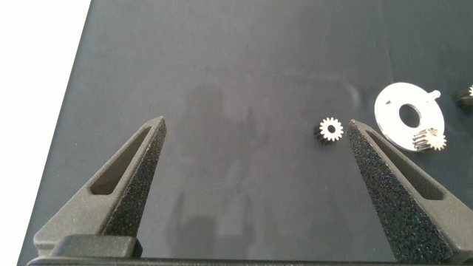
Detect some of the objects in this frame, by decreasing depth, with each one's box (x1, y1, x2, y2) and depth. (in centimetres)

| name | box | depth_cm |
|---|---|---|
| small white gear | [413, 128, 446, 151] | 41.6 |
| small white gear | [314, 117, 344, 142] | 41.5 |

